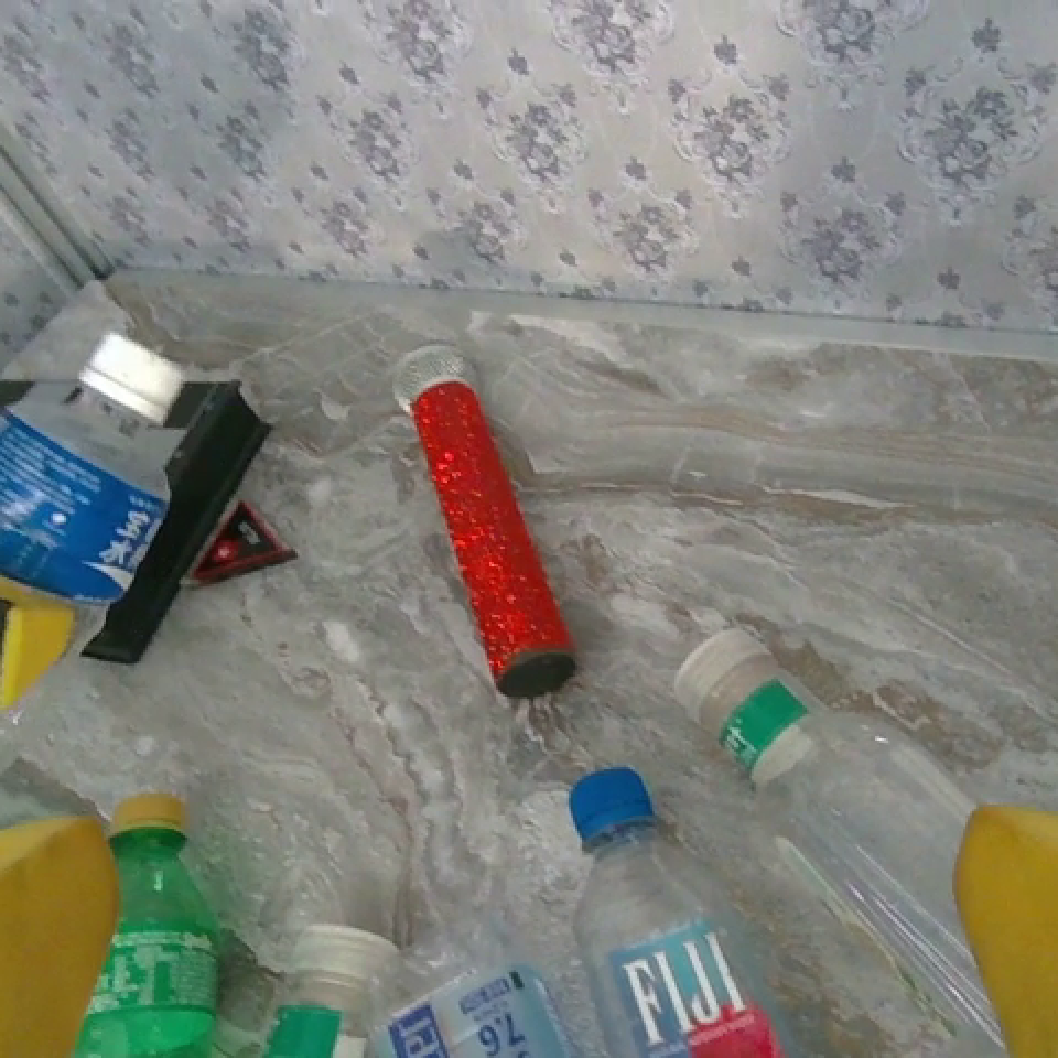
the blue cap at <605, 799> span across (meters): 0.019
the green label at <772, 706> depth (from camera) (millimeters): 319
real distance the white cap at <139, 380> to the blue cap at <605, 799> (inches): 9.0
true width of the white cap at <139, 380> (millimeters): 22
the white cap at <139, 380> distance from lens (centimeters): 30.7
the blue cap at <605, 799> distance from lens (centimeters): 32.2
